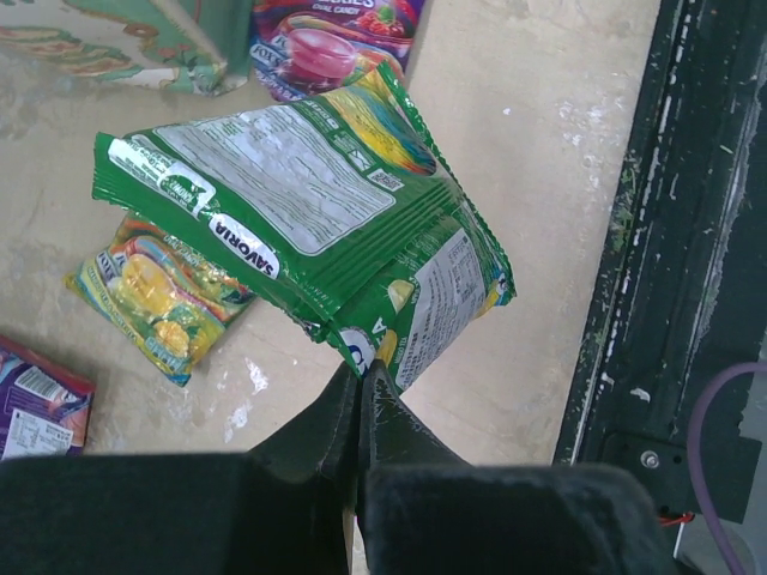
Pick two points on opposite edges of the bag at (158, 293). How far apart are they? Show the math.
Actual size ≈ 11.1 cm
Endpoints: (104, 250), (216, 340)
Apparent size = sqrt((216 - 104)^2 + (340 - 250)^2) = 144 px
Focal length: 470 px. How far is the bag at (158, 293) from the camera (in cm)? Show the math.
Distance = focal length * actual size / apparent size = 470 * 11.1 / 144 = 36.2 cm
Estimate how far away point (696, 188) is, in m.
0.35
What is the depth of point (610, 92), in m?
0.36
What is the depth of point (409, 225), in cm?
15.9
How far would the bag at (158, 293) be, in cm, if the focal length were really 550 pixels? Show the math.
Distance = focal length * actual size / apparent size = 550 * 11.1 / 144 = 42.4 cm
